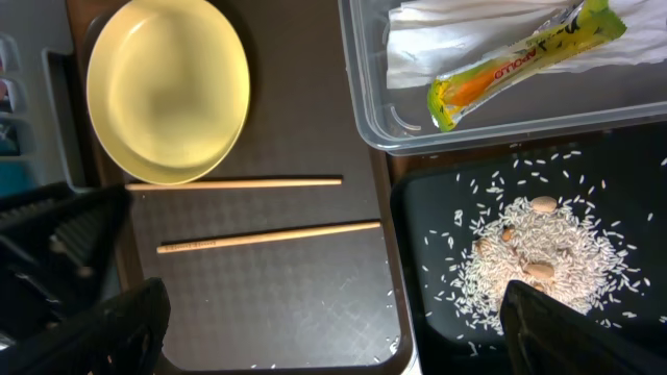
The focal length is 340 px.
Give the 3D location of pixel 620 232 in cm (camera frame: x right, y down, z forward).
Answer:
(22.4, 3.6, 25.8)

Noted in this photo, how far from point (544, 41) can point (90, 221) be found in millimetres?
320

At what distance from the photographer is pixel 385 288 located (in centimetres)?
30.6

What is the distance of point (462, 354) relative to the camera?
0.293 metres

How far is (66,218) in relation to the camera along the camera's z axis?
183 mm

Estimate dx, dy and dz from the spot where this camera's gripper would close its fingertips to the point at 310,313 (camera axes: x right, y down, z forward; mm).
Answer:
(-19, 88, 232)

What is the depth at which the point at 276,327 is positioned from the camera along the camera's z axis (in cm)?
33.7

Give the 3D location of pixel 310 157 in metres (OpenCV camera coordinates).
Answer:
(-0.019, -0.026, 0.314)

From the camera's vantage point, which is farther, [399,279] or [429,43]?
[399,279]

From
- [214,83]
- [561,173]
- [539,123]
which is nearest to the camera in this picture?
[539,123]

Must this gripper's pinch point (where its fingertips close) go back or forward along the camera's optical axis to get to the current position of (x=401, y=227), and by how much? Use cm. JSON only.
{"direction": "forward", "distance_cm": 20.3}

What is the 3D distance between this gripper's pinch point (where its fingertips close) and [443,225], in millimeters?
219

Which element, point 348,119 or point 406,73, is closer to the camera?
point 406,73

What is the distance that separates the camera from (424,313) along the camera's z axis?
30.0cm

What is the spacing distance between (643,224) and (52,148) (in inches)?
20.71

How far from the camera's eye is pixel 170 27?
335 mm

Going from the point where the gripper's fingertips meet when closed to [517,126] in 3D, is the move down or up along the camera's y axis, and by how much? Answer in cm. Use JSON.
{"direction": "up", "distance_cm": 7.9}

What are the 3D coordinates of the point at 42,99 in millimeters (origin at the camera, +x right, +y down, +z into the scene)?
(-285, -86, 331)

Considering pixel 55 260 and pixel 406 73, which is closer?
pixel 55 260

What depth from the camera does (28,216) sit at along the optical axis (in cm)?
16.9

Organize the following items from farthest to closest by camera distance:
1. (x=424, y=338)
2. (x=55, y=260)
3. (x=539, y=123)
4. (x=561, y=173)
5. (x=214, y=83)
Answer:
(x=214, y=83), (x=424, y=338), (x=561, y=173), (x=539, y=123), (x=55, y=260)

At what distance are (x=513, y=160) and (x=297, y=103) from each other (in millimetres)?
191

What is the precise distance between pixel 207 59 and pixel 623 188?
0.373m

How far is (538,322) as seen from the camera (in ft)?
0.256

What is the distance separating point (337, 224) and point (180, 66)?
0.222 m

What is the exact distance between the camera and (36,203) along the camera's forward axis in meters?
0.221

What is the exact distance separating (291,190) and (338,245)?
0.068 meters
